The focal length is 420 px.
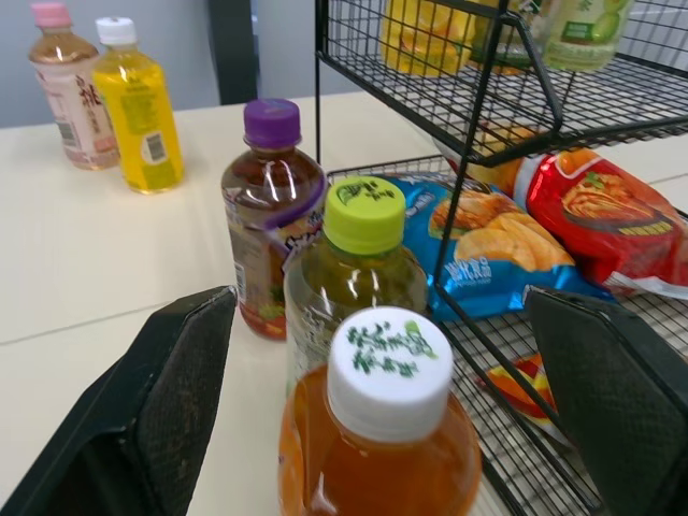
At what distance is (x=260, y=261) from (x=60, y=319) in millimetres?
168

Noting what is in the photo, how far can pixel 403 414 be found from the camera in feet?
0.281

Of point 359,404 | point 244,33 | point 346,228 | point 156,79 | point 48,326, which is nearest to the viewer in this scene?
point 359,404

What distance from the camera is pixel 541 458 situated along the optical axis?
0.775 feet

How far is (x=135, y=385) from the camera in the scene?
0.200 ft

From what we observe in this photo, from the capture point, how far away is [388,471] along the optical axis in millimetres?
99

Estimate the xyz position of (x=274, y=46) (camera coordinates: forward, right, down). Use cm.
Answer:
(77.6, -13.2, -39.1)

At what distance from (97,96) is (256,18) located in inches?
15.83

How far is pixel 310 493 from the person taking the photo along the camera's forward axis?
10.4 centimetres

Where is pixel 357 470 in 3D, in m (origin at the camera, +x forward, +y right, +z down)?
(0.100, 0.003, 0.050)

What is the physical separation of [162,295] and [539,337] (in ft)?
0.974

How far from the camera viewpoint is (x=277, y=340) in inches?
11.65

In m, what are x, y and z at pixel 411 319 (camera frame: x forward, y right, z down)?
(0.097, 0.015, 0.014)

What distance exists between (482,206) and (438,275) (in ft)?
0.264

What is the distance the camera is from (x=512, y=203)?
0.304 metres

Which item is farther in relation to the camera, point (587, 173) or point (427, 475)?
point (587, 173)

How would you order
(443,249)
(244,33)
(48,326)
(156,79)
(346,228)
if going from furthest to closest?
(244,33), (156,79), (48,326), (443,249), (346,228)

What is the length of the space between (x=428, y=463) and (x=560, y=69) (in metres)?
0.321

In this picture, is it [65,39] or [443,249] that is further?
[65,39]

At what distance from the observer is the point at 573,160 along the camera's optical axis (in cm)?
31.6

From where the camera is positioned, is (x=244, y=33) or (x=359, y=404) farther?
(x=244, y=33)

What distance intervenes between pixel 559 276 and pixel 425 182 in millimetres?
110

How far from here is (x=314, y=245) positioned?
0.592 feet
